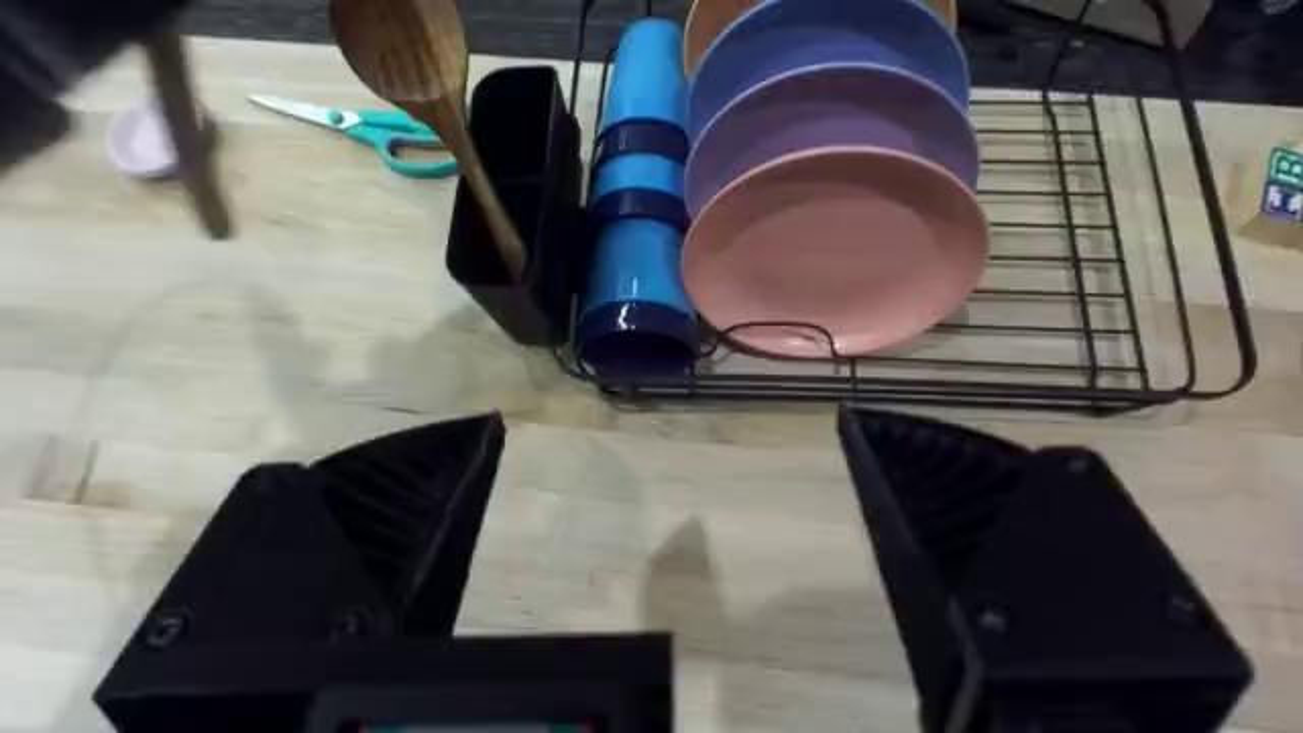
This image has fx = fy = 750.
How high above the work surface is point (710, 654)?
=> 0.0 in
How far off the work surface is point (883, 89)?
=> 6.2 in
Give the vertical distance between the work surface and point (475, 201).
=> 4.6 in
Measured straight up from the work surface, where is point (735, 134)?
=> 5.1 in
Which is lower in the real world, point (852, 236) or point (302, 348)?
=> point (302, 348)
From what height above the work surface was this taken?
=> 19.5 in
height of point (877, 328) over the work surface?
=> 1.7 in
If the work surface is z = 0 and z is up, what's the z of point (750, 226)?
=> 4.4 in
